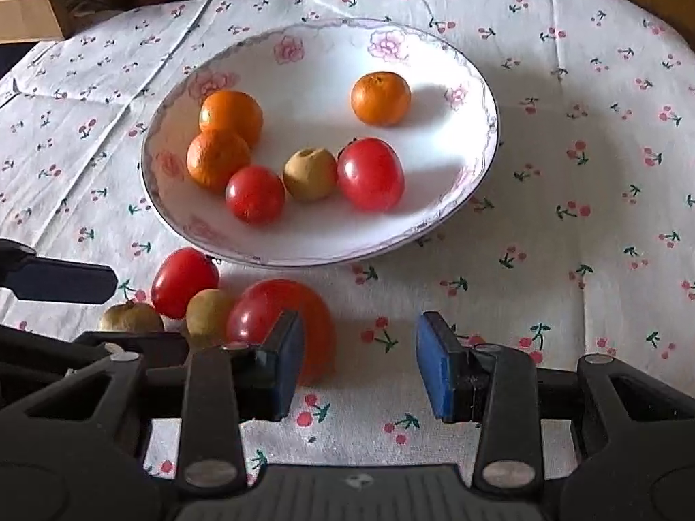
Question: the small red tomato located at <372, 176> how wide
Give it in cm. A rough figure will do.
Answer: 3 centimeters

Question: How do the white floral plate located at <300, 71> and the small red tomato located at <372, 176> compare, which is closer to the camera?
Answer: the small red tomato

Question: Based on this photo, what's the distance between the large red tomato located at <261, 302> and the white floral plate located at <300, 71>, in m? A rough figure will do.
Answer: 0.18 meters

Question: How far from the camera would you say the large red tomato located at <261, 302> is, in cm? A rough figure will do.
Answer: 18 centimeters

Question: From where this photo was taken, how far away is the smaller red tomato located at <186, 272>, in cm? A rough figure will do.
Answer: 21 centimeters

